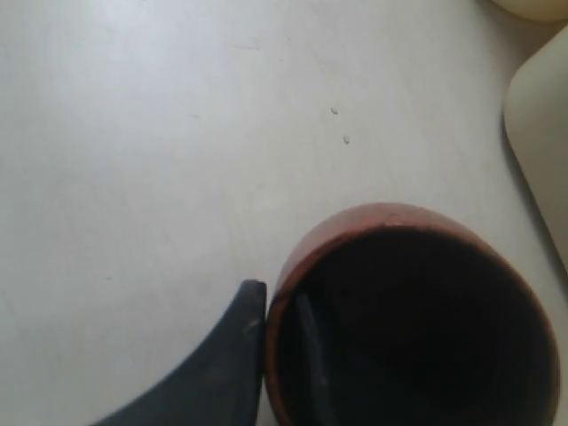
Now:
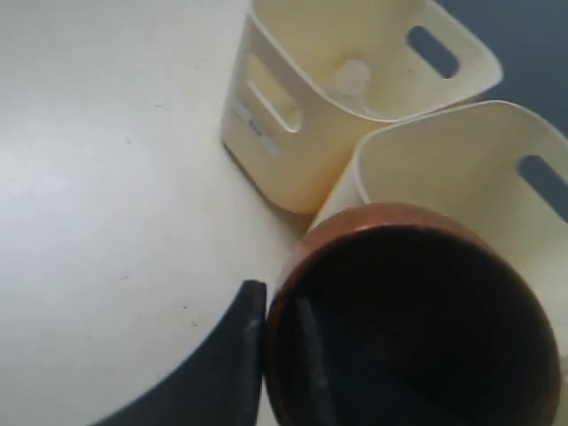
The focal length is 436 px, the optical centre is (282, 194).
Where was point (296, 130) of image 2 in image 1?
out of view
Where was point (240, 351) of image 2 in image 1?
on the gripper
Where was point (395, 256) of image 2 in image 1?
moved
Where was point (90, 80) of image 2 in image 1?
out of view
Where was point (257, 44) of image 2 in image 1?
out of view
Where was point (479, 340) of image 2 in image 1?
moved
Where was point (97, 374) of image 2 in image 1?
[194, 165]
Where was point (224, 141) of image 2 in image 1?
out of view
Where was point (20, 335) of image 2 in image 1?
[94, 83]
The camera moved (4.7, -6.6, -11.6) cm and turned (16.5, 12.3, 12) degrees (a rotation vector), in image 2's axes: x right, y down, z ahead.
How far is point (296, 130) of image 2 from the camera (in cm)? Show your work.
Match in image 1: out of view, so can't triangulate
Depth ≈ 34.9 cm
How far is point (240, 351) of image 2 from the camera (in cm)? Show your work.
Match in image 1: it moves with the camera, so can't triangulate
Depth ≈ 8.0 cm
